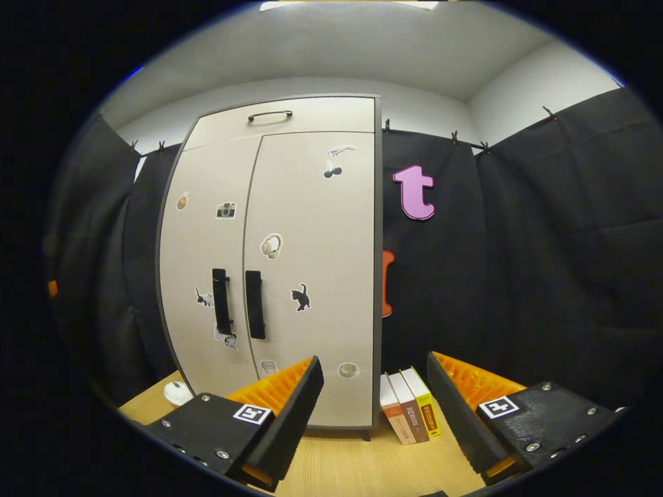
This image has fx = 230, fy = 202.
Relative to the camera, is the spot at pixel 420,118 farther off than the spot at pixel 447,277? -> yes
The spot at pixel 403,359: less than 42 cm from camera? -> no
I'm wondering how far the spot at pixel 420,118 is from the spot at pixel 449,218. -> ~116.1 cm
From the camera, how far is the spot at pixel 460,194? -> ~89.5 cm
